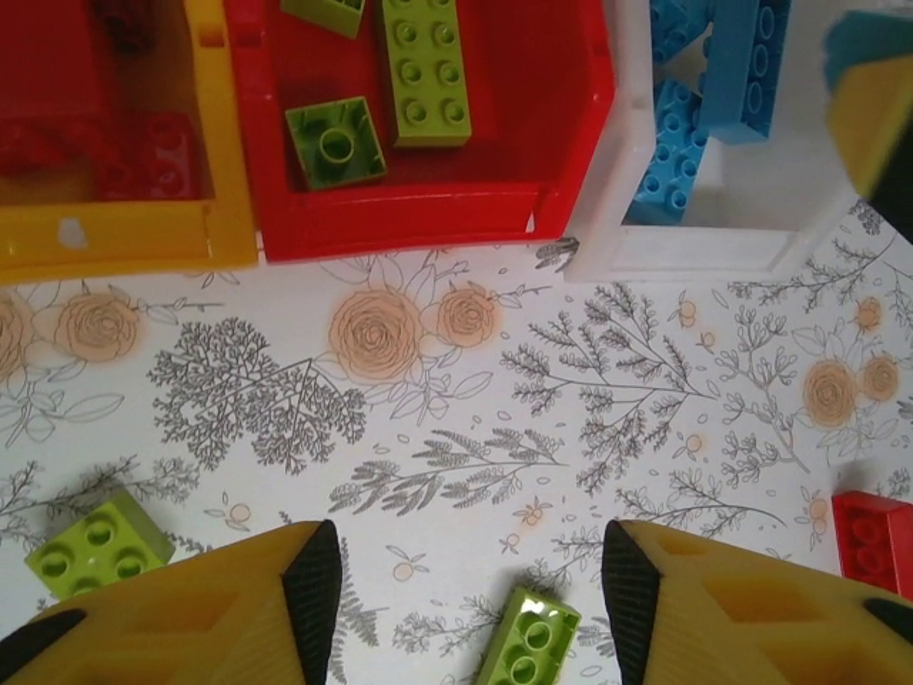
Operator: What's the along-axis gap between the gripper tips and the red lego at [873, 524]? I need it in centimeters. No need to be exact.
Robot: 15 centimeters
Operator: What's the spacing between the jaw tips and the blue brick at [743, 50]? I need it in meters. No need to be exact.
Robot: 0.25 meters
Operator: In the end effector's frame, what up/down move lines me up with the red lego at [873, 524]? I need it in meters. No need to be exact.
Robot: down: 0.14 meters
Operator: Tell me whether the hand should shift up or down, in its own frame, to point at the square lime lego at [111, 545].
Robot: down
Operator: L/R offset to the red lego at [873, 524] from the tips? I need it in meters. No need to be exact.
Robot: right: 0.22 meters
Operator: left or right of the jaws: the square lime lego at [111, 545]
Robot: left
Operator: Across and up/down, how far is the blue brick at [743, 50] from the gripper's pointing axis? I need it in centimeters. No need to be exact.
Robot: right: 12 centimeters, up: 8 centimeters
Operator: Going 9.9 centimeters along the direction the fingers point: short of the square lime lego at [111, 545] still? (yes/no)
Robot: no
